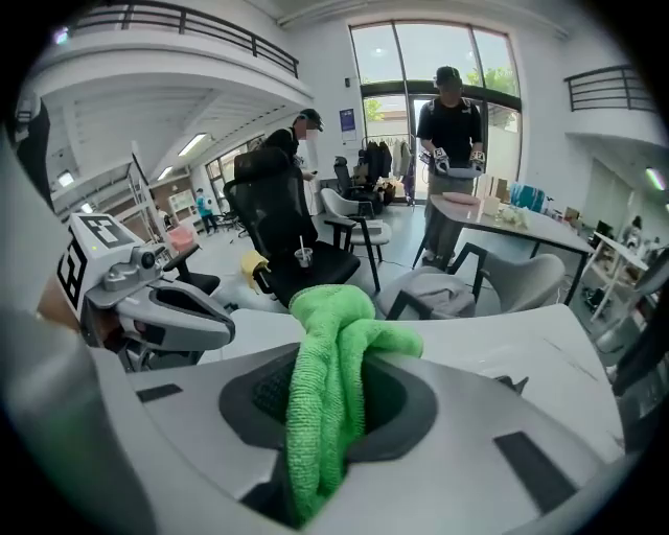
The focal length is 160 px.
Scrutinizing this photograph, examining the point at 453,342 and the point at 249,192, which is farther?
the point at 249,192

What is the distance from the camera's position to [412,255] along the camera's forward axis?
1.70 m

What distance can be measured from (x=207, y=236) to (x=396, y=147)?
19.093 feet

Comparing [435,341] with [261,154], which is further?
[261,154]

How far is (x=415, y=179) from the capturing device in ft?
9.61

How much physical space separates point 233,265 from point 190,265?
4.804 ft

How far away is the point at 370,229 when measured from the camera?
117.8 cm

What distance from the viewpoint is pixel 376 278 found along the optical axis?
48.21 inches

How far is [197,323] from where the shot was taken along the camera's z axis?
102 mm

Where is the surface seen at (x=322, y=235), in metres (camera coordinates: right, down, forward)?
(-0.166, -0.476, 2.464)

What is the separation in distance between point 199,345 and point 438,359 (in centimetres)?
25.2

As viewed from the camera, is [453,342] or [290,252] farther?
[290,252]

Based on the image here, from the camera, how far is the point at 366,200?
268.2 cm

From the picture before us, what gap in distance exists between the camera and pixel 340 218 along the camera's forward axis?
981 mm

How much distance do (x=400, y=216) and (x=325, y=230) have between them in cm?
141.8

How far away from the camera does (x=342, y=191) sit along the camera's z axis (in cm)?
262.8

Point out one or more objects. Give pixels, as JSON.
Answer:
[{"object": "cloth", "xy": [324, 417]}]

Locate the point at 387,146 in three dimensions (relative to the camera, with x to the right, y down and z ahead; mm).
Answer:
(1043, -2289, 2531)
